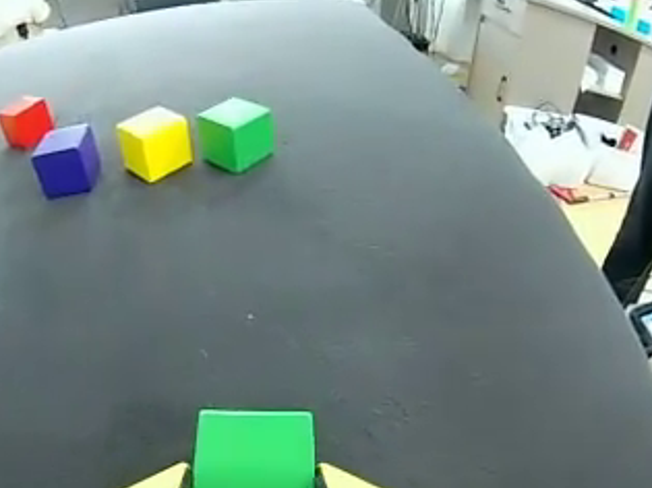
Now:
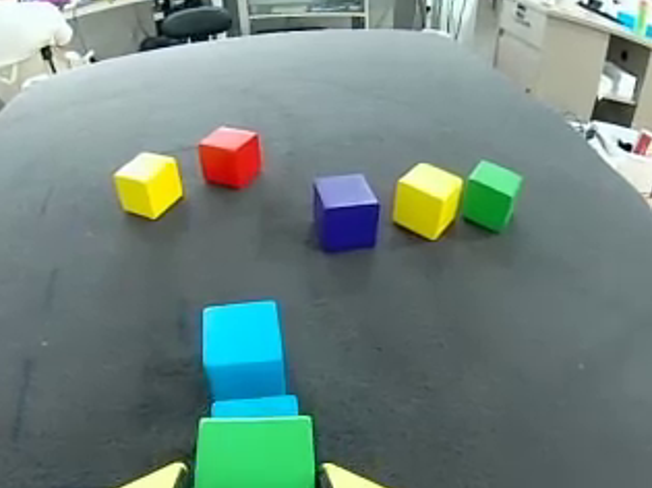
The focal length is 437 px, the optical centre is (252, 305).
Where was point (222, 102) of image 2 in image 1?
[76, 74]
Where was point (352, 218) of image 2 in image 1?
[60, 164]
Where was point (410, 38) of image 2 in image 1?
[314, 4]
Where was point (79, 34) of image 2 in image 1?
[59, 12]
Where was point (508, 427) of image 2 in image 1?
[112, 371]
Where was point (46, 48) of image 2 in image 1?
[22, 25]
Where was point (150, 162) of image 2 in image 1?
out of view
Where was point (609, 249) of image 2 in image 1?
[406, 191]
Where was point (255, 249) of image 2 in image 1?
[4, 199]
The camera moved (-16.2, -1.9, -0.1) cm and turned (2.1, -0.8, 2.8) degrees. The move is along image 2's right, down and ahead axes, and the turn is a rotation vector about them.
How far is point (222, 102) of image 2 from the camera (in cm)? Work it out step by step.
Same point in image 1: (76, 74)
Lens distortion: too large to triangulate
Depth by eye ≈ 40.1 cm
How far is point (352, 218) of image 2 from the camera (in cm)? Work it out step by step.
Same point in image 1: (60, 164)
Lens distortion: too large to triangulate
Depth by eye ≈ 22.6 cm
